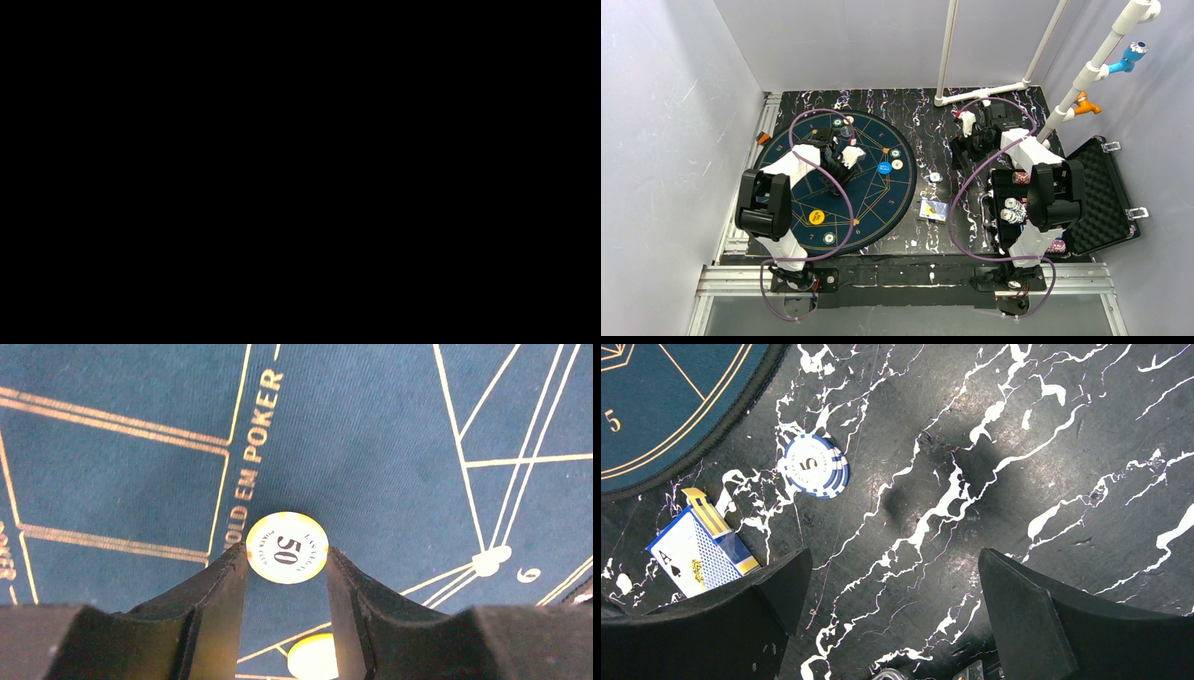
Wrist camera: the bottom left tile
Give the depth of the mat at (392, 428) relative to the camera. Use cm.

13.0

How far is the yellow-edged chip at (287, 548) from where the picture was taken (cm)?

13.9

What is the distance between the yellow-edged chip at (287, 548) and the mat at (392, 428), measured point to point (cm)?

7.0

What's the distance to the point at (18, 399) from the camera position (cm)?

11.1

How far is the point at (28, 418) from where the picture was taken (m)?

0.115

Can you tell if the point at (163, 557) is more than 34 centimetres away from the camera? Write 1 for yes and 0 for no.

0

